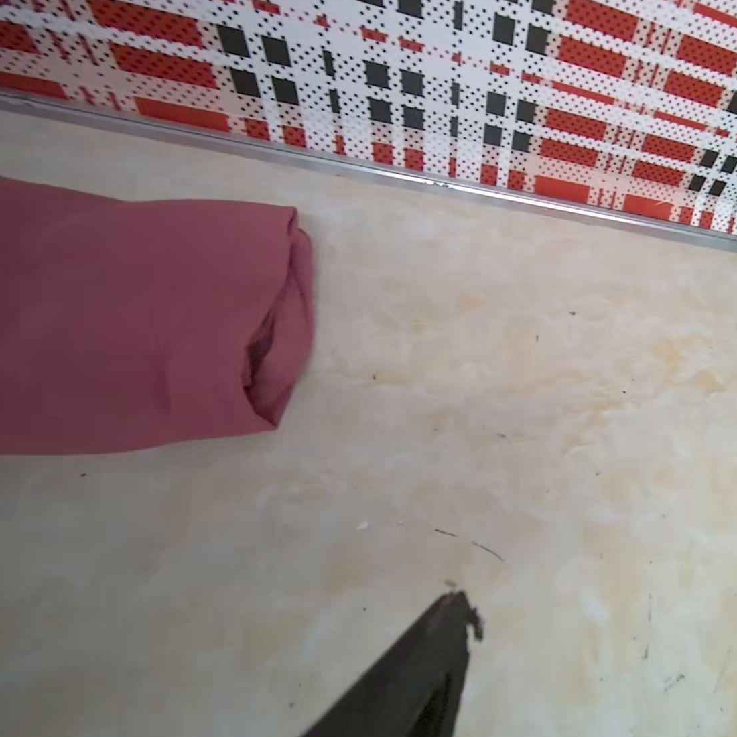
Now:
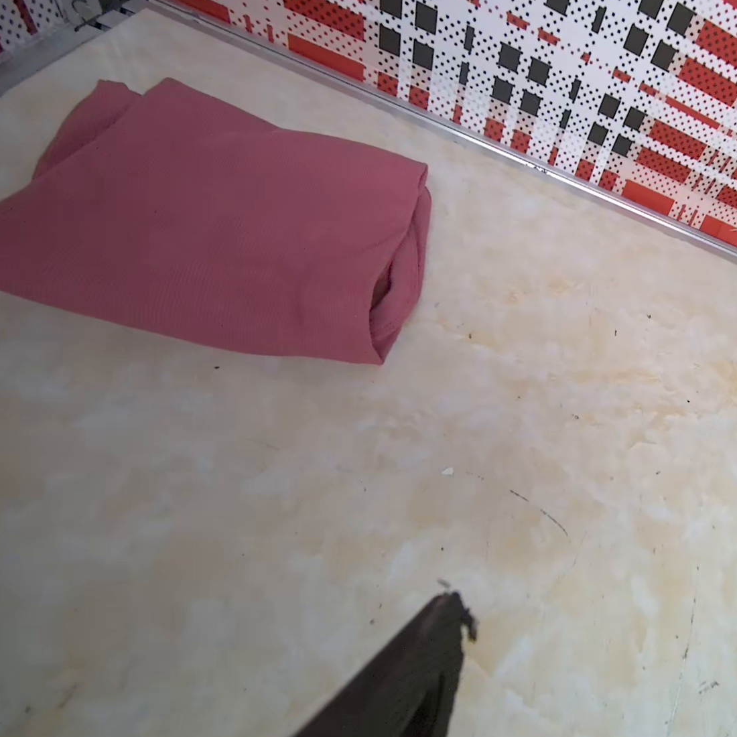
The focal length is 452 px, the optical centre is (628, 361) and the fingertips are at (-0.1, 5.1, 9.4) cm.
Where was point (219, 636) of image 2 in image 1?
out of view
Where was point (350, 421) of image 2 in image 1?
[247, 497]
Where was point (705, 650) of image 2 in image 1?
[667, 644]
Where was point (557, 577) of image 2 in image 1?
[497, 609]
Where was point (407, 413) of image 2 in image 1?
[311, 474]
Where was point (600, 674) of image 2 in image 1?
[554, 698]
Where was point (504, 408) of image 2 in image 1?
[420, 445]
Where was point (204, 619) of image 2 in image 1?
out of view
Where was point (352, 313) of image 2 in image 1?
[225, 384]
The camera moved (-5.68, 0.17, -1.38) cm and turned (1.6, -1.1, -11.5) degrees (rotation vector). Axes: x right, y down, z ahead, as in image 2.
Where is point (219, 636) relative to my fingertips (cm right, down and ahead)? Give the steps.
Match in image 1: out of view, so can't triangulate
Depth ≈ 20.8 cm
Right of the camera ≈ -18.9 cm
Down from the camera ≈ 11.9 cm
From the fingertips = (right, down, depth) - fingertips = (-18.9, 11.9, 20.8) - (-0.1, 5.1, 9.4) = (-18.8, 6.8, 11.4) cm
If I closed now, would that point be between the fingertips? no
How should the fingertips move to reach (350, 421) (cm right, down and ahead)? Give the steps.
Match in image 1: (247, 497)
Lens distortion: small
Without the rotation = (247, 497) rotated by (-1.6, 1.1, 11.5) degrees = (239, 431)
Parallax in x = 239 - 350 = -111 px
Pixels from centre = 239 - 628 = -389 px
Depth = (focal length · move right - pixels from centre · move ahead) / parallax = (452 · (-5.68) - (-389) · (-1.38)) / (-111) = (-2567.36 - 536.82) / (-111) = -3104.18 / (-111) = 28.0 cm
Right of the camera ≈ -17.3 cm
Down from the camera ≈ 3.5 cm
From the fingertips = (right, down, depth) - fingertips = (-17.3, 3.5, 28.0) - (-0.1, 5.1, 9.4) = (-17.2, -1.6, 18.6) cm
If I closed now, would that point be between the fingertips? no
